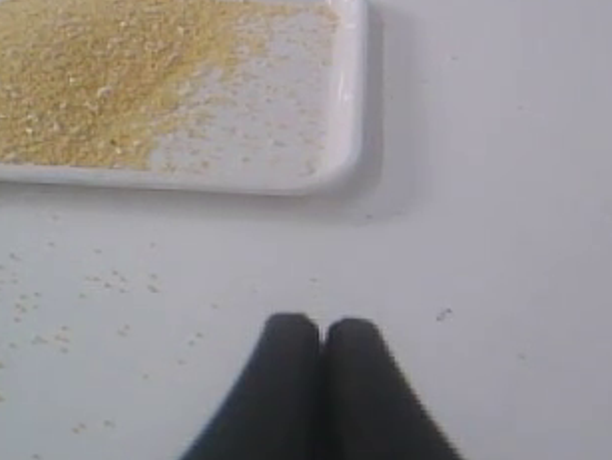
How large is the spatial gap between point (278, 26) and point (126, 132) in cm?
11.7

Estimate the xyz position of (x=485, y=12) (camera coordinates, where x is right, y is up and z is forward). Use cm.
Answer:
(9.9, 12.0, 53.3)

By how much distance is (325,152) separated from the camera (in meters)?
0.44

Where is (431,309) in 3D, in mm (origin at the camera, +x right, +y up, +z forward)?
(46, -29, 367)

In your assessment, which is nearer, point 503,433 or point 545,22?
point 503,433

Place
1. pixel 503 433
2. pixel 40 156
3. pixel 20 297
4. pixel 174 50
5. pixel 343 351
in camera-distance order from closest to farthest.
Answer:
1. pixel 343 351
2. pixel 503 433
3. pixel 20 297
4. pixel 40 156
5. pixel 174 50

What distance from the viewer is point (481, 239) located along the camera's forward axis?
1.296 ft

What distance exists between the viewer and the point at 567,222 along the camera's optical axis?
403 millimetres

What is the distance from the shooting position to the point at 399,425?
0.303 ft

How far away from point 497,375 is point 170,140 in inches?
7.28

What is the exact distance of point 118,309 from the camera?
368 millimetres

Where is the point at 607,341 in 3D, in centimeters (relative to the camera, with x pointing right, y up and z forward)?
(10.7, -3.9, 35.5)

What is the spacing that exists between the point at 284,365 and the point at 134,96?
1.250ft

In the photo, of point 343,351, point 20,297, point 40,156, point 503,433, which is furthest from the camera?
point 40,156

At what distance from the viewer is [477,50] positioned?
1.649 feet

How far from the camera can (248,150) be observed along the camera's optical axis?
440 millimetres

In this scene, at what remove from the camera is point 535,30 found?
518mm

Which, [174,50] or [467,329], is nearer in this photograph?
[467,329]

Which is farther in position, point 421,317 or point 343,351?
point 421,317

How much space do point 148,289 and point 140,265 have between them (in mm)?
14

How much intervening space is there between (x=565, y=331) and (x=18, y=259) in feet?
0.68

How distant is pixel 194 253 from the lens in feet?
1.28

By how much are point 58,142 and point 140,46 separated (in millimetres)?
87
